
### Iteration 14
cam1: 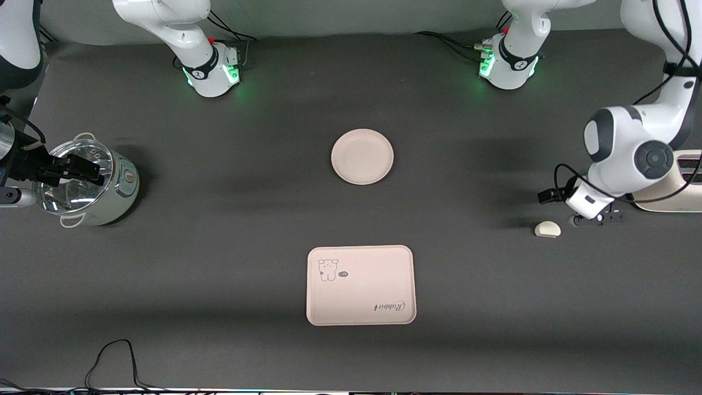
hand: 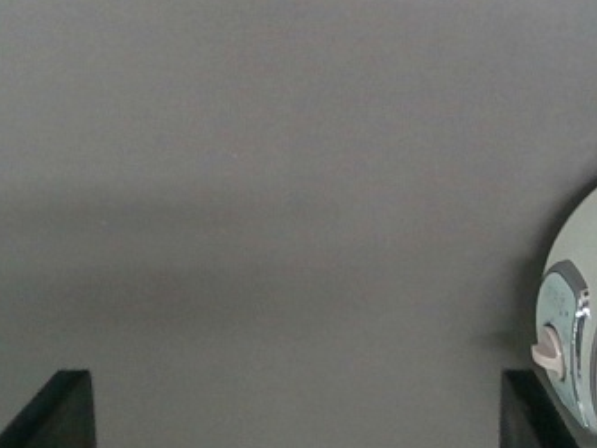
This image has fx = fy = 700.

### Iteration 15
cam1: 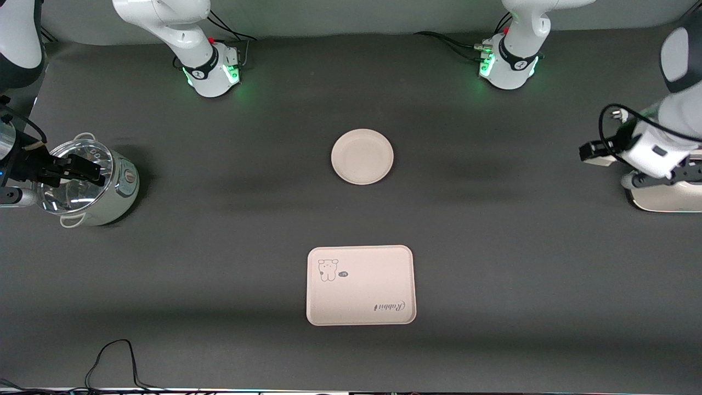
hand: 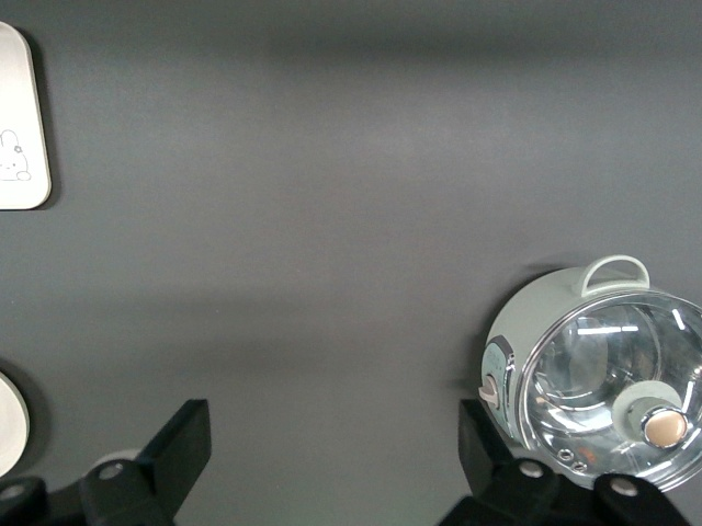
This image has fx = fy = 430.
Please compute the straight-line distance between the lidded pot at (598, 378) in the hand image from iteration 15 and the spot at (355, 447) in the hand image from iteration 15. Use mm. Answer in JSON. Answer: {"estimate_mm": 342}
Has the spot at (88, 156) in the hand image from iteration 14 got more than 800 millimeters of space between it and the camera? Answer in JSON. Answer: {"estimate": false}
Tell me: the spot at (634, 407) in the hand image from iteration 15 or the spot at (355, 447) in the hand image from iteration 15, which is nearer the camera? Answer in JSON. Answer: {"estimate": "spot at (634, 407) in the hand image from iteration 15"}
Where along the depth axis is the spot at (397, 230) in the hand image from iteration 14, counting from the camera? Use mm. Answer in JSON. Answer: {"estimate_mm": 572}
